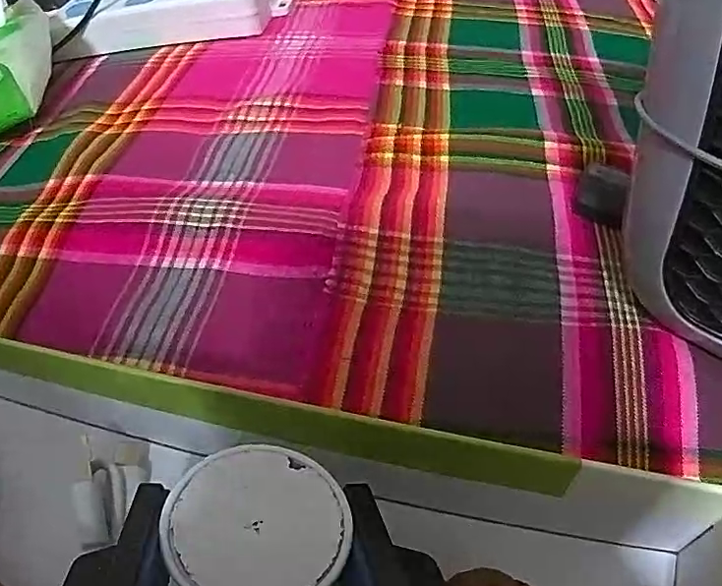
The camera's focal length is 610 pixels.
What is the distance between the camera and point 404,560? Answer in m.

0.092 meters

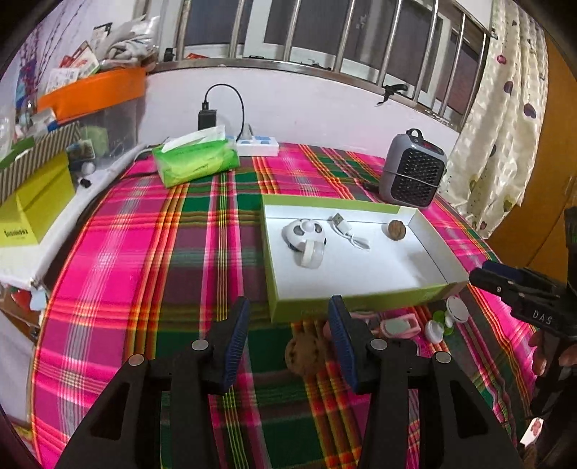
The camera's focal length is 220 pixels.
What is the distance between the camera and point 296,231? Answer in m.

0.237 meters

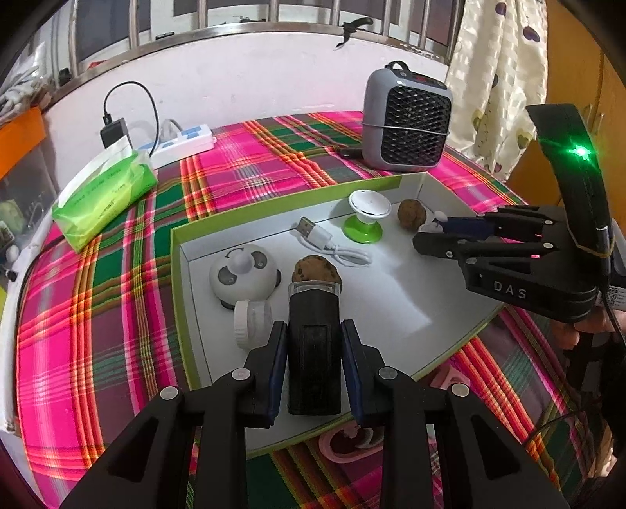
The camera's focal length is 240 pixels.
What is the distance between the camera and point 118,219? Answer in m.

0.204 meters

